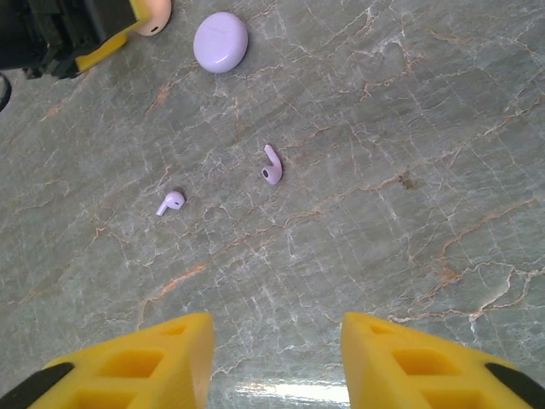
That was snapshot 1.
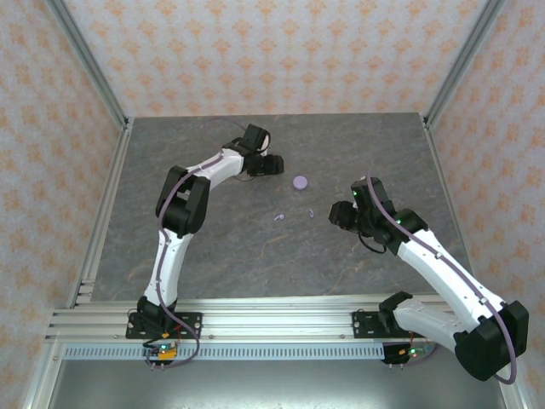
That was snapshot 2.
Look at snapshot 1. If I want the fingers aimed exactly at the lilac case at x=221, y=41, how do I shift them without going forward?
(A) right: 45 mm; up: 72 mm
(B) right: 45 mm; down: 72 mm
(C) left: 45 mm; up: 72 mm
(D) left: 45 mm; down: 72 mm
C
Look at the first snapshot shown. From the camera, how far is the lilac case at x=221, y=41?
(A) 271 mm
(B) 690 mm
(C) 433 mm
A
